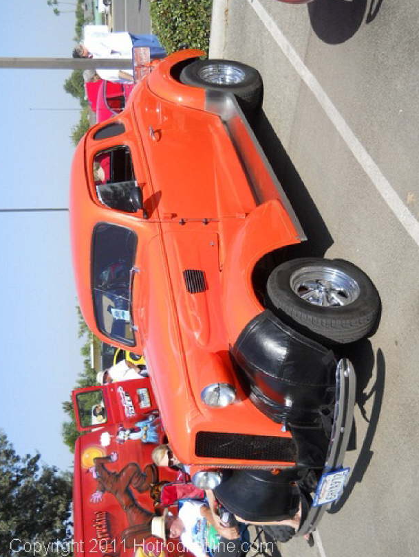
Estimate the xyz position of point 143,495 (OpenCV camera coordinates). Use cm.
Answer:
(-82, 270, 642)

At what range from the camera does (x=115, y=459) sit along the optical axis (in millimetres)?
6781

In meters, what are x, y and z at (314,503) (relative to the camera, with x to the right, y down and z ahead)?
(0.77, 1.65, 3.79)

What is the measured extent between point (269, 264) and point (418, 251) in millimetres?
1414

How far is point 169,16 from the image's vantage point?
9.66 metres

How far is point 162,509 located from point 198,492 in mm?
484

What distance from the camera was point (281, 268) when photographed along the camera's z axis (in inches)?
160

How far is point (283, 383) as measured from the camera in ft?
11.5

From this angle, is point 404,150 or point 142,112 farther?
point 142,112

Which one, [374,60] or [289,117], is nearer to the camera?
[374,60]

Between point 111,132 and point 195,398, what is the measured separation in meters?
3.24

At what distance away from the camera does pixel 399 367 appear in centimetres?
378

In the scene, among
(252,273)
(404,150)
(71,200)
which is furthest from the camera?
(71,200)

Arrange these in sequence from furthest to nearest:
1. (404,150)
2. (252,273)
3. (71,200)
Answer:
(71,200) → (252,273) → (404,150)

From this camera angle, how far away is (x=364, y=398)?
169 inches

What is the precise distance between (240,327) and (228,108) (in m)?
2.73

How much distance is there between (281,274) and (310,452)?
1.33m

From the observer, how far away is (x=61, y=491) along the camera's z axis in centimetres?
1446

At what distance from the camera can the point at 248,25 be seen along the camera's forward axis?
22.5ft

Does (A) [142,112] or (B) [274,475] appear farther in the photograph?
(A) [142,112]

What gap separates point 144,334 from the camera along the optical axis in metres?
4.60

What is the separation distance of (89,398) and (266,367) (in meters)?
5.59

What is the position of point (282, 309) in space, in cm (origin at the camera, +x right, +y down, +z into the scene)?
(52, 22, 370)
